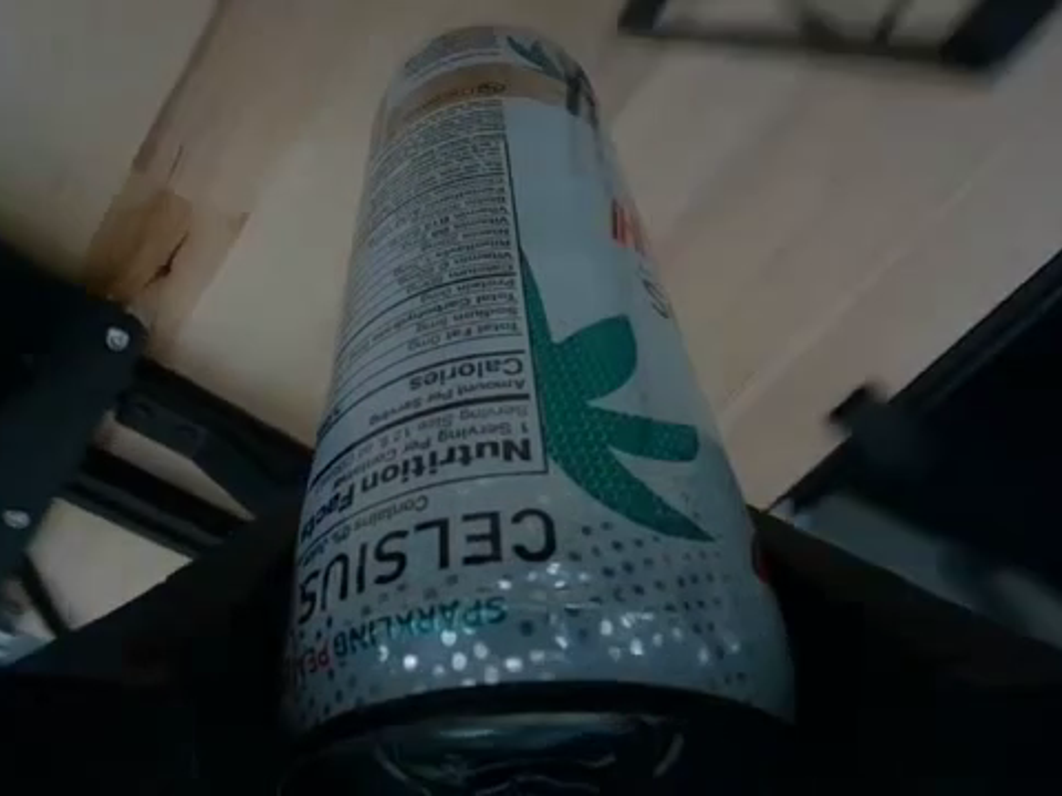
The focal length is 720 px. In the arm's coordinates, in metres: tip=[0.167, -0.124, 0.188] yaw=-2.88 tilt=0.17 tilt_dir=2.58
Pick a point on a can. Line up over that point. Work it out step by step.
Can: pixel (532, 593)
Spot straight below the gripper: (415, 225)
Gap right in the picture ~ -0.006 m (measured parallel to the ground, though from here the point appears right of the landing spot)
Gap up in the picture ~ 0.020 m (measured parallel to the ground, though from here the point appears below the landing spot)
Picture right, in the arm's axes = (cos(yaw), sin(yaw)) = (cos(-2.88), sin(-2.88)) = (-0.966, -0.259)
Picture up, in the arm's axes = (-sin(yaw), cos(yaw)) = (0.259, -0.966)
Move = gap right * picture right + gap up * picture up = -0.006 * (-0.966, -0.259) + 0.020 * (0.259, -0.966) = (0.011, -0.018) m
Goal = tip + move = (0.167, -0.124) + (0.011, -0.018) = (0.178, -0.142) m
Length of the move = sqrt(0.011**2 + (-0.018)**2) = 0.021 m
Already lined up (within 0.02 m)? 0.021 >= 0.02, so no
